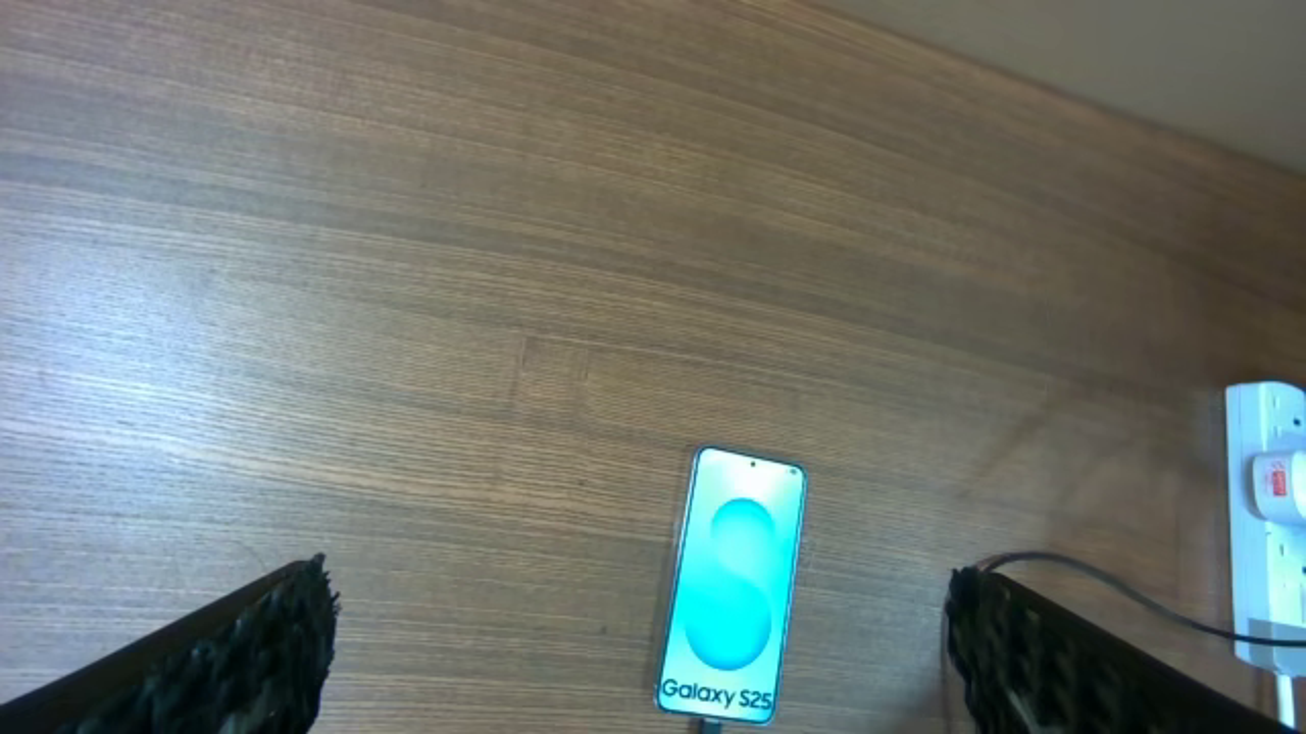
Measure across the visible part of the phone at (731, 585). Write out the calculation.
Physical size ≈ 6.8 cm
Endpoints: (676, 577), (791, 595)
Size in pixels = sqrt((791 - 676)^2 + (595 - 577)^2) = 116 px
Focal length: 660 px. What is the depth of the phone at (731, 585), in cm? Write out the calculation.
Distance = focal length * physical size / size in pixels = 660 * 6.8 / 116 = 38.7 cm
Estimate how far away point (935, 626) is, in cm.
41.1
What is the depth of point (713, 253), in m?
0.42
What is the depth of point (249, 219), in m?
0.35
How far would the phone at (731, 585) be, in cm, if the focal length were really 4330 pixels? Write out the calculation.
Distance = focal length * physical size / size in pixels = 4330 * 6.8 / 116 = 253.8 cm
